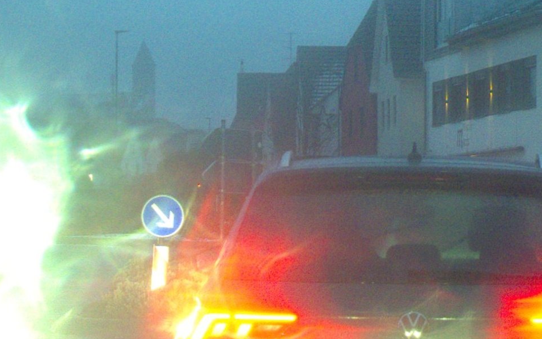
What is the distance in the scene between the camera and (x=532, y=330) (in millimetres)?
6446

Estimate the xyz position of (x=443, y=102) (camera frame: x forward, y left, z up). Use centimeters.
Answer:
(7669, -680, 262)

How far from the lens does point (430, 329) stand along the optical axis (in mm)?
6465

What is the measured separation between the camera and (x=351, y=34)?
664 centimetres

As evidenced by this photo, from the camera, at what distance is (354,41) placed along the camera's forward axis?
6.69 m

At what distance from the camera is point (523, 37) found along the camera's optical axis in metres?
67.0

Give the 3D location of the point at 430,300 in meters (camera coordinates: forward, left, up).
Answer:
(6.46, -0.53, -0.43)

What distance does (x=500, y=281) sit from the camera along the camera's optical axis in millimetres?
6457

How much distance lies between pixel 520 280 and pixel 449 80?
7041cm

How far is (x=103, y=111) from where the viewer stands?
63.9 ft

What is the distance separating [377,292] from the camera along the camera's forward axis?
654cm

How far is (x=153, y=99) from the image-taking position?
1962 centimetres

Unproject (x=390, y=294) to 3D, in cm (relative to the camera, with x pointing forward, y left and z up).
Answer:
(646, -40, -41)
